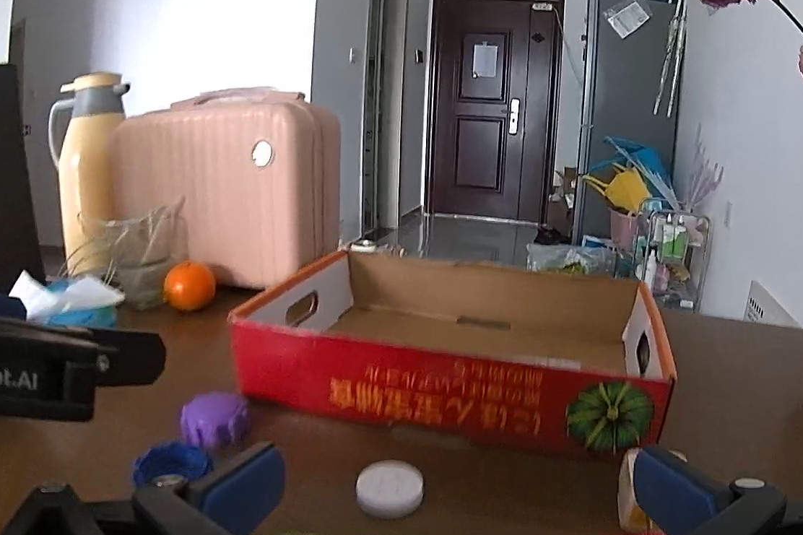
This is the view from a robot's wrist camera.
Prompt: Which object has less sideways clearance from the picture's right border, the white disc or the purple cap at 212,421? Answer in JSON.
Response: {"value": "the white disc"}

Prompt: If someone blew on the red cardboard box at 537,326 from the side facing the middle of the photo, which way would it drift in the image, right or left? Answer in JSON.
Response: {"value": "right"}

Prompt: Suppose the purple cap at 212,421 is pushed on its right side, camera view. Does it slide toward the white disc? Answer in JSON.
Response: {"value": "no"}

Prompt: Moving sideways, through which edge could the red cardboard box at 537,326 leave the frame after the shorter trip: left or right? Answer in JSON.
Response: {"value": "right"}

